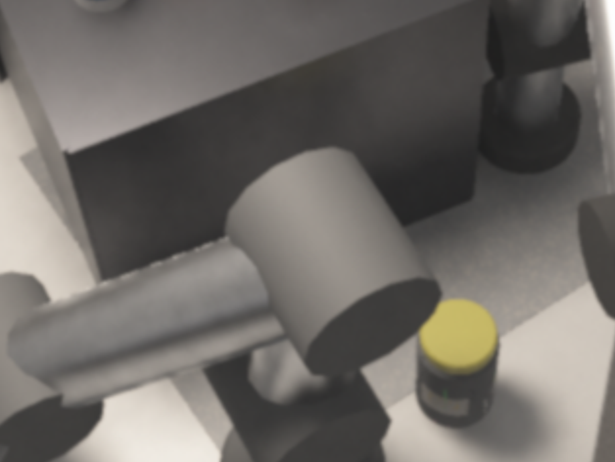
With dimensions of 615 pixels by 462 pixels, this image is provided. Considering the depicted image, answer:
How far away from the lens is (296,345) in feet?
3.818

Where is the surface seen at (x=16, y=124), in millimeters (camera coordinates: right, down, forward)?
(-279, -102, 1689)

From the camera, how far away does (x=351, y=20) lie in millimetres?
1348

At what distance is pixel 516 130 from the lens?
1.609 metres

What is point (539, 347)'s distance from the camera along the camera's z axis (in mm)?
1549

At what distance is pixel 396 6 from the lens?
1.352 meters

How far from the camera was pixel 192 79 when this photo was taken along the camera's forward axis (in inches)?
52.24

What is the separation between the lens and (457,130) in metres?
1.507

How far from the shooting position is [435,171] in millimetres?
1551

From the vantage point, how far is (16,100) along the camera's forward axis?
170.3 centimetres
